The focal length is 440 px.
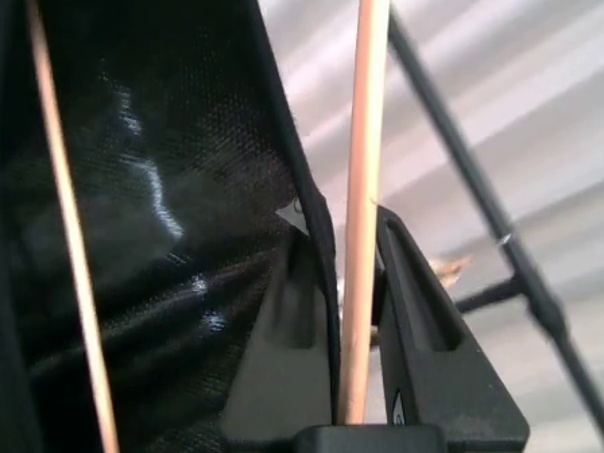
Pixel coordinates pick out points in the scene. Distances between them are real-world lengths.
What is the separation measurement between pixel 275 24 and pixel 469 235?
31.65 inches

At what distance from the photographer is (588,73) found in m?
0.917

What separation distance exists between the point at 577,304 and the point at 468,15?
2.374ft

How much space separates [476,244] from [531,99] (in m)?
0.362

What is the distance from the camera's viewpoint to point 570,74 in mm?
932

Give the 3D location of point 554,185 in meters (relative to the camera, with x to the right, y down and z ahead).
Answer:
(0.578, -0.094, 0.985)

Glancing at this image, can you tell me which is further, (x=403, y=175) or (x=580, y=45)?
(x=403, y=175)

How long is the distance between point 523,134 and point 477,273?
34.9cm

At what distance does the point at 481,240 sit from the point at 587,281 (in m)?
0.245

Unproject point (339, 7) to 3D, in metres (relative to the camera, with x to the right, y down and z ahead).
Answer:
(0.100, -0.587, 1.164)

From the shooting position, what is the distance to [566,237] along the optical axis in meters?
0.993

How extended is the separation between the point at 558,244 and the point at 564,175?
0.160 m

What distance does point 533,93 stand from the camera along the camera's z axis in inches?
38.34

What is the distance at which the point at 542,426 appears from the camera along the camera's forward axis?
1.076 metres

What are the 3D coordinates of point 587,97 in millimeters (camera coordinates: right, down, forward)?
(616, -278, 925)

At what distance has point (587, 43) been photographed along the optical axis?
2.983ft

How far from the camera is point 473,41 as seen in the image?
3.331ft

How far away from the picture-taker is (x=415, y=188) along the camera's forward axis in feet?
3.748

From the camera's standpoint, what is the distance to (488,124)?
1.030 m
